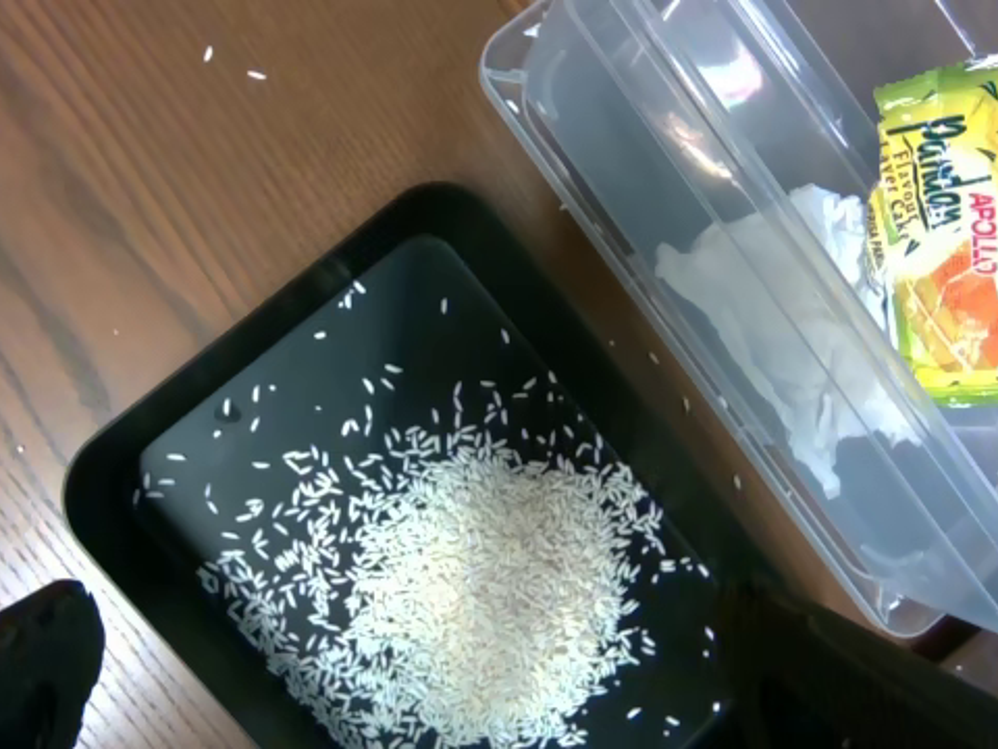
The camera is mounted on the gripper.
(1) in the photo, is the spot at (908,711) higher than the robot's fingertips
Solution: No.
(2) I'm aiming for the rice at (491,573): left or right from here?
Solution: right
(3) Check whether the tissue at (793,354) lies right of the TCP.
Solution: Yes.
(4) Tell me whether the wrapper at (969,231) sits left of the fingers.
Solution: No.
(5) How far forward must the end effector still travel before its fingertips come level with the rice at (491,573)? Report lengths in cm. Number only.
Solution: 14.3
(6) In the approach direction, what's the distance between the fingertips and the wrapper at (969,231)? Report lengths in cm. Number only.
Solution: 18.4
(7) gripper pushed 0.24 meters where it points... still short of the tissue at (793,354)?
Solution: No.
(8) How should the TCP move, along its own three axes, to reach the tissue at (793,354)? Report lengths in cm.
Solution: 14.2 to the right, 2.7 down and 15.1 forward
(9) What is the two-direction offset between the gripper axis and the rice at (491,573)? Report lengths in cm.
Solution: 3.7 to the right and 12.2 down
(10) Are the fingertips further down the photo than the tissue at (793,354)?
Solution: Yes.
